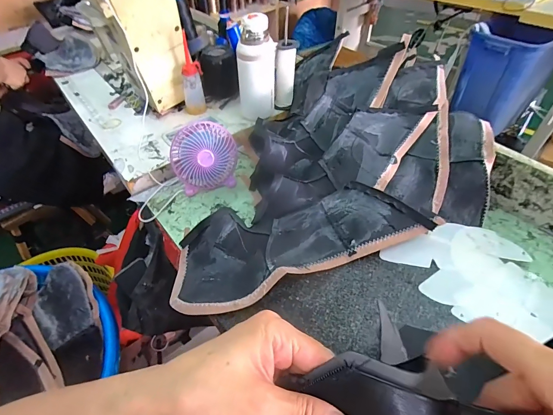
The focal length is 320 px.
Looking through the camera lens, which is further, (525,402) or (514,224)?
(514,224)

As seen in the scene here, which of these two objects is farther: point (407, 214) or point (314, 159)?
point (314, 159)

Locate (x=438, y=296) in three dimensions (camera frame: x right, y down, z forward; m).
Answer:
(0.227, 0.129, 0.470)

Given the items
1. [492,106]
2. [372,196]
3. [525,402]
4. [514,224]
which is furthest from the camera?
[492,106]

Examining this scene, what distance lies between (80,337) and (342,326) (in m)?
0.542

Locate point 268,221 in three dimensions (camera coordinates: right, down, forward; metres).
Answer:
(-0.016, 0.026, 0.560)

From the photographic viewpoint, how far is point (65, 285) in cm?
65.6

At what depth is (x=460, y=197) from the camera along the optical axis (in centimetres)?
59.1

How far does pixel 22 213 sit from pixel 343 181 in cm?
104.8

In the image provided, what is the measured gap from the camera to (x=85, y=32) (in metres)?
1.316

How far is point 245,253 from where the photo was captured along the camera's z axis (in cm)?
51.0

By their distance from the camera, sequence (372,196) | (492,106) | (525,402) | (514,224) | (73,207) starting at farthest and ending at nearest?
(492,106) > (73,207) > (514,224) > (372,196) > (525,402)

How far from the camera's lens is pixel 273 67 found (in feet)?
2.478

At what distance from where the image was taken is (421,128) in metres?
0.641

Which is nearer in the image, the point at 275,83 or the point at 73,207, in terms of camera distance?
the point at 275,83

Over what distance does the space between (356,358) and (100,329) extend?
2.123 feet

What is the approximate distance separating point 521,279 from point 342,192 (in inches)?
11.24

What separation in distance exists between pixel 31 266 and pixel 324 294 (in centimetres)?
68.2

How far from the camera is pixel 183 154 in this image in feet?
2.084

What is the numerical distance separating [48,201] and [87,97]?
41.4 centimetres

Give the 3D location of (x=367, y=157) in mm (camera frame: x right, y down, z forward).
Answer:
(153, -84, 583)

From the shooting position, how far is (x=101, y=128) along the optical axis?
81.3 centimetres

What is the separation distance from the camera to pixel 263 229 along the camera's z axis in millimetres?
549
